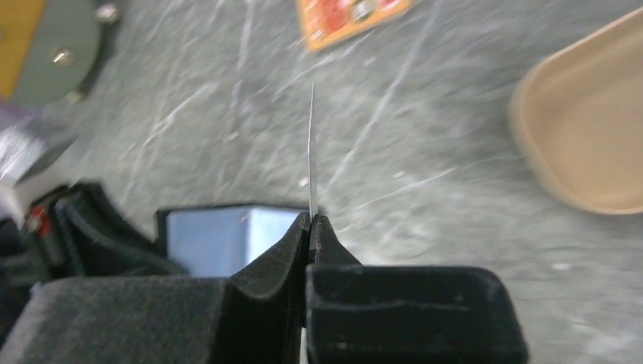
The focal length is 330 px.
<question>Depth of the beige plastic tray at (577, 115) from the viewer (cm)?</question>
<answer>around 22.2 cm</answer>
